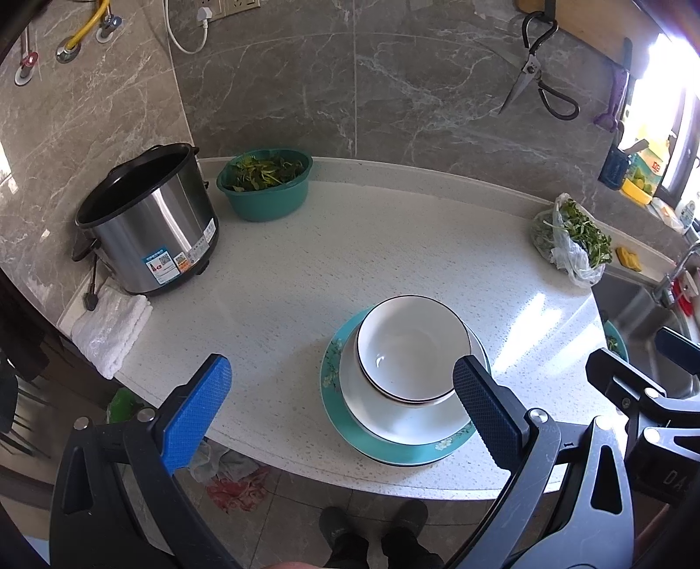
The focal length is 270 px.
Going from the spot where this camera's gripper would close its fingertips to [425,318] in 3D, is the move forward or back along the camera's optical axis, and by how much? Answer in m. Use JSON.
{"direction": "forward", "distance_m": 0.147}

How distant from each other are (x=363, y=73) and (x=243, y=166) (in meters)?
0.31

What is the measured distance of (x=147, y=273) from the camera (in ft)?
1.14

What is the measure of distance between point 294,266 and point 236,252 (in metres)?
0.12

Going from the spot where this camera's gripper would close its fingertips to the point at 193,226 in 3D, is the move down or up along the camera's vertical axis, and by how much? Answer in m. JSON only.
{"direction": "up", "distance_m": 0.122}

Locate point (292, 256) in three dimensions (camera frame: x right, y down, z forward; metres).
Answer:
(-0.086, -0.043, 0.464)

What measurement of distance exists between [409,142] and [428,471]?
574 mm

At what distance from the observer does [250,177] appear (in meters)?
0.48

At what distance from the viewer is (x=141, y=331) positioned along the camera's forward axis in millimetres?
366

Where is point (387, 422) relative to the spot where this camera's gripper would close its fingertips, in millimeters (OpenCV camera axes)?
(42, 95, 92)

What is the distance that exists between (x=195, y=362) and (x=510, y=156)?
2.283 ft

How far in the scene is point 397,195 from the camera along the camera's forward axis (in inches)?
22.81

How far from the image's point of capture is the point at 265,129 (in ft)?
1.80

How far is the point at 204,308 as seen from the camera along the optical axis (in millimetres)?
398

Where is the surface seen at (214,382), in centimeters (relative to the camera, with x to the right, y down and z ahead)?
(-4.9, 3.9, 9.0)

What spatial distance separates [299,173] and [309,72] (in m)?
0.22

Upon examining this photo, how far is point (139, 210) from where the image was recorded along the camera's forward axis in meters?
0.29

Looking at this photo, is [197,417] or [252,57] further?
[252,57]

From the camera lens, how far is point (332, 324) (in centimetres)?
37.7

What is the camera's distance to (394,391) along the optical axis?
229 mm

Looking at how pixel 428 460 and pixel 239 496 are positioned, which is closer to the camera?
pixel 428 460

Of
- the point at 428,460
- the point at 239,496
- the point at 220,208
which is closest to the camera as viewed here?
the point at 428,460

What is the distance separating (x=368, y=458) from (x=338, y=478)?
0.136 ft

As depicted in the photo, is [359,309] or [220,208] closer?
[359,309]

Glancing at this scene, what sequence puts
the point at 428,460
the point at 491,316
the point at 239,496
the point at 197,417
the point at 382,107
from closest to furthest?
1. the point at 197,417
2. the point at 428,460
3. the point at 491,316
4. the point at 382,107
5. the point at 239,496

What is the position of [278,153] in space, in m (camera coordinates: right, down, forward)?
(-0.148, -0.297, 0.568)

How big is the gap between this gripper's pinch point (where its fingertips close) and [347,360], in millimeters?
130
